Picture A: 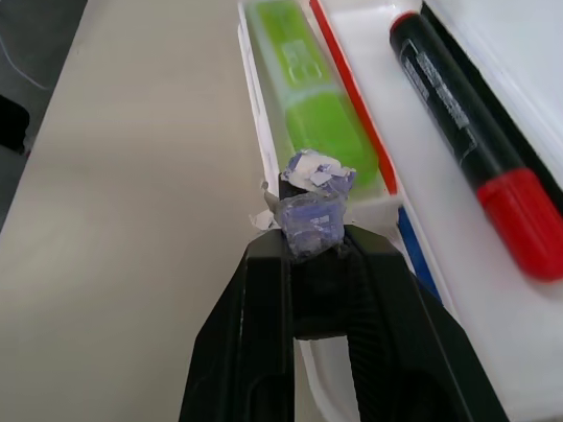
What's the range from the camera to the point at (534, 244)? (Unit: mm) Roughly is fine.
In this image, the depth of the point at (534, 244) is roughly 123 mm.
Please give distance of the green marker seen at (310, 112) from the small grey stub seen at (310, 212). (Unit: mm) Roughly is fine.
The distance separating the green marker seen at (310, 112) and the small grey stub seen at (310, 212) is roughly 73 mm.
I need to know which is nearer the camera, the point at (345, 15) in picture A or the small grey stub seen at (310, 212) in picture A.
Between the point at (345, 15) in picture A and the small grey stub seen at (310, 212) in picture A, the one more in the foreground is the small grey stub seen at (310, 212) in picture A.
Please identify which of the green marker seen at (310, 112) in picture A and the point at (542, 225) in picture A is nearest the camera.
For the green marker seen at (310, 112) in picture A versus the point at (542, 225) in picture A, closer to the camera is the point at (542, 225) in picture A.
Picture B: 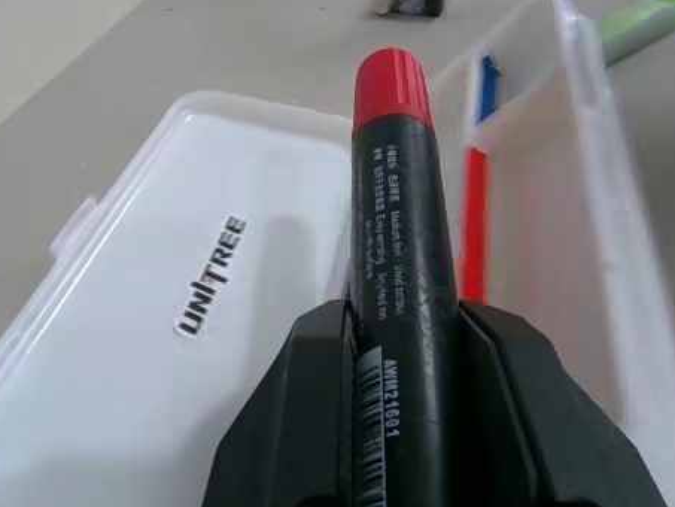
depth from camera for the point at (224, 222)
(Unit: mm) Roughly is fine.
The estimated depth of the point at (224, 222) from the camera is 195 mm.
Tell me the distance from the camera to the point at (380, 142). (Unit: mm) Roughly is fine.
The camera sees the point at (380, 142) at a depth of 123 mm.
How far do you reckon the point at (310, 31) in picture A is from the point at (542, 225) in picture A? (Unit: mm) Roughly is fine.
From the point at (310, 31) in picture A to the point at (542, 225) in picture A it is 123 mm.
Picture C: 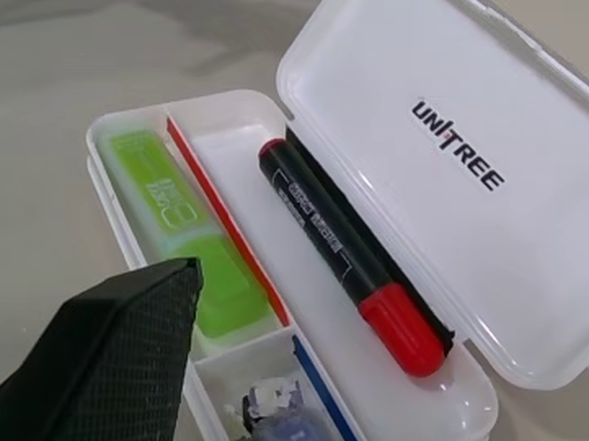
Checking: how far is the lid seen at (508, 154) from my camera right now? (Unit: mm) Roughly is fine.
The camera is separated from the lid seen at (508, 154) by 244 mm.
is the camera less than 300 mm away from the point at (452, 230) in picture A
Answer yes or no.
yes
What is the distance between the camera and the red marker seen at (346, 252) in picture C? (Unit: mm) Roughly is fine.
As far as I can tell, the red marker seen at (346, 252) in picture C is 248 mm from the camera.
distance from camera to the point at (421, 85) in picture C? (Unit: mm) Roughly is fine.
The point at (421, 85) in picture C appears at a camera distance of 278 mm.
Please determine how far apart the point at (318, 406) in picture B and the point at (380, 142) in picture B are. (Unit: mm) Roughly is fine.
The straight-line distance between the point at (318, 406) in picture B and the point at (380, 142) in picture B is 71 mm.
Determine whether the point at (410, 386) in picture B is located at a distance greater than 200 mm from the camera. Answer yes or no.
no
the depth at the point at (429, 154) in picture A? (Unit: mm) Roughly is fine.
Seen from the camera, the point at (429, 154) in picture A lies at a depth of 161 mm.
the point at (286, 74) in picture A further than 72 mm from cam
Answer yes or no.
yes
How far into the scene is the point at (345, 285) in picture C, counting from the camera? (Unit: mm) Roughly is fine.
The point at (345, 285) in picture C has a depth from the camera of 247 mm.
